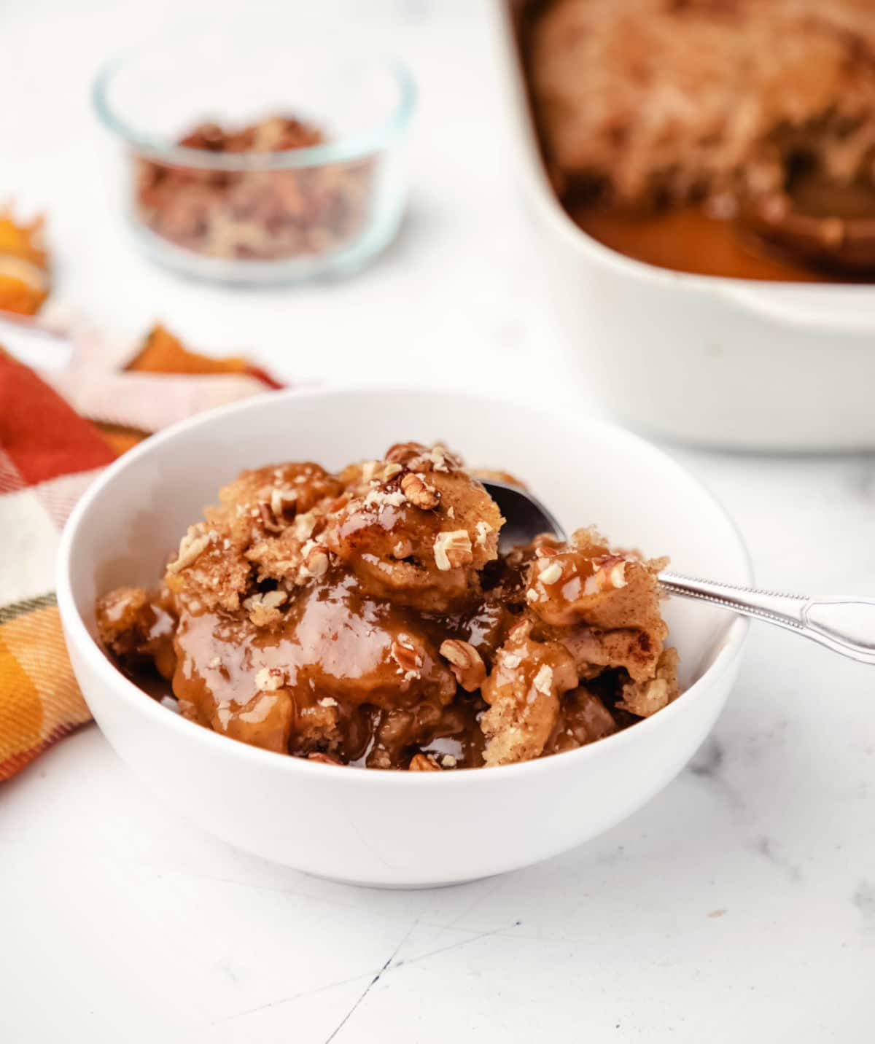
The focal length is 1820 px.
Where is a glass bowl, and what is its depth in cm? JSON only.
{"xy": [270, 178], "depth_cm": 59.5}
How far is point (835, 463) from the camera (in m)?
0.524
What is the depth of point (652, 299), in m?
0.489
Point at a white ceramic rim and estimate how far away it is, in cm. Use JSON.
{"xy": [311, 765], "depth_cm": 33.2}
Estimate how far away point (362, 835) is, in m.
0.340
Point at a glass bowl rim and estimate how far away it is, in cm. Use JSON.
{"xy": [257, 160], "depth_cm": 58.4}
